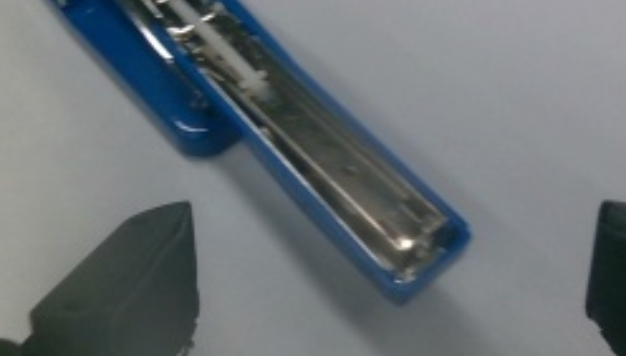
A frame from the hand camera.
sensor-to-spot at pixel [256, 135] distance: 148 mm.
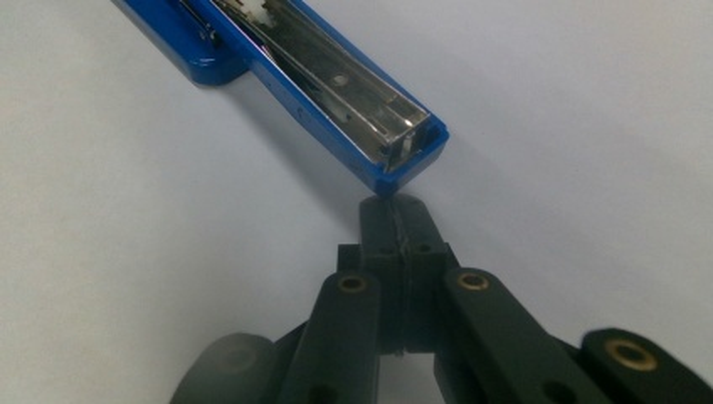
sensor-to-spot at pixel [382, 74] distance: 100 mm.
